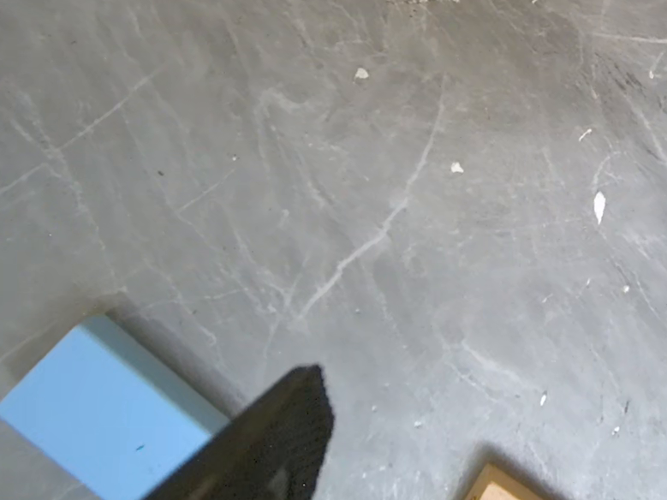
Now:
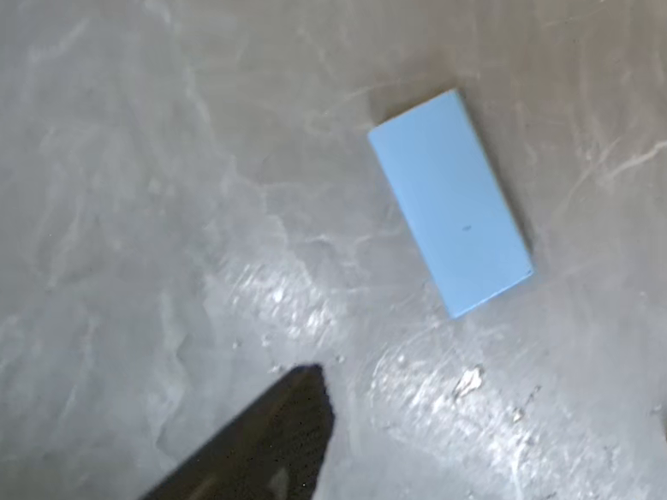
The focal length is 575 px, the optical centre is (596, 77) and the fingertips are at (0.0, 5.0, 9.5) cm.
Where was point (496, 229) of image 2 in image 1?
[172, 432]
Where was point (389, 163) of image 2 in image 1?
[28, 426]
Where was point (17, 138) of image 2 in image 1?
out of view
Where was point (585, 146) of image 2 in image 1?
[264, 301]
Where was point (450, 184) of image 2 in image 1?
[106, 414]
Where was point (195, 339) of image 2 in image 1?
out of view
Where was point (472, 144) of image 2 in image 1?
[114, 362]
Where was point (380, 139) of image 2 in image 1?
[10, 408]
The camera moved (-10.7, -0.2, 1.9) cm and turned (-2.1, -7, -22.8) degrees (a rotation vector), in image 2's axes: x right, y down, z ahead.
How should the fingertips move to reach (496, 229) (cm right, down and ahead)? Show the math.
Match in image 1: (172, 432)
Lens distortion: small
With the camera's turn undone = (172, 432) rotated by (2.1, 7, 22.8) degrees = (189, 217)
Shift in x = 189 − 496 = -307 px
Pixels from centre = 189 − 596 = -407 px
Depth = (focal length × move right − pixels from centre × move ahead) ÷ shift = (575 × (-10.7) − (-407) × 1.9) ÷ (-307) = (-6152.5 − (-773.3)) ÷ (-307) = -5379.2 ÷ (-307) = 17.5 cm
Right of the camera ≈ -3.0 cm
Down from the camera ≈ 4.3 cm
From the fingertips = (right, down, depth) − fingertips = (-3.0, 4.3, 17.5) − (0.0, 5.0, 9.5) = (-3.0, -0.7, 8.0) cm
Would the fingertips close on that exact spot? no
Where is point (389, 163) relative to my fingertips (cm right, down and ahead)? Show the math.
Match in image 1: (28, 426)
Lens distortion: small
With the camera's turn undone = (28, 426) rotated by (2.1, 7, 22.8) degrees = (85, 160)
Shift in x = 85 − 389 = -304 px
Pixels from centre = 85 − 596 = -511 px
Depth = (focal length × move right − pixels from centre × move ahead) ÷ shift = (575 × (-10.7) − (-511) × 1.9) ÷ (-304) = (-6152.5 − (-970.9)) ÷ (-304) = -5181.6 ÷ (-304) = 17.0 cm
Right of the camera = (x − centre x) × depth ÷ focal length = (389 − 596) × 17.0 ÷ 575 = -6.1 cm
Down from the camera = (y − centre y) × depth ÷ focal length = (163 − 77) × 17.0 ÷ 575 = 2.5 cm
From the fingertips = (right, down, depth) − fingertips = (-6.1, 2.5, 17.0) − (0.0, 5.0, 9.5) = (-6.1, -2.5, 7.5) cm
Would the fingertips close on that exact spot? no
